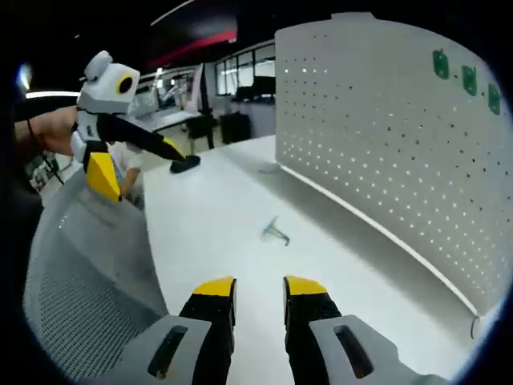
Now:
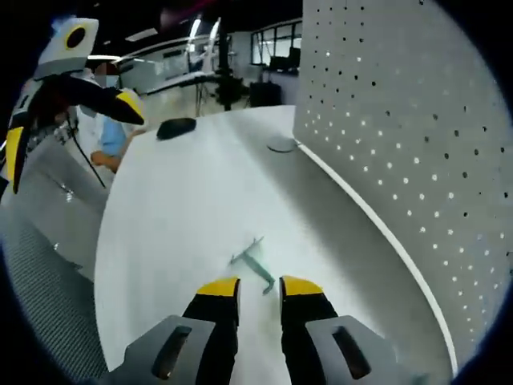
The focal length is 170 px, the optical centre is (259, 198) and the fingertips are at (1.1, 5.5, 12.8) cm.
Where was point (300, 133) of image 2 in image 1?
[282, 157]
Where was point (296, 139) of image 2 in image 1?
[279, 163]
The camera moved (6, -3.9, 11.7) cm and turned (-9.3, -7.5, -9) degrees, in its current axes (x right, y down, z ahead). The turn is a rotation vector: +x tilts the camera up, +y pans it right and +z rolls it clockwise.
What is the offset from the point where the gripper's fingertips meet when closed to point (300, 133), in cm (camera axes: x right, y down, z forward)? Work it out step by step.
Match in image 1: (282, 157)
Lens distortion: too large to triangulate
Depth by eye ≈ 27.9 cm
Right of the camera ≈ 7.3 cm
Down from the camera ≈ -11.5 cm
From the fingertips = (right, down, depth) − fingertips = (7.3, -11.5, 27.9) − (1.1, 5.5, 12.8) = (6.2, -17.0, 15.1) cm
Is that point where the fingertips would close? no
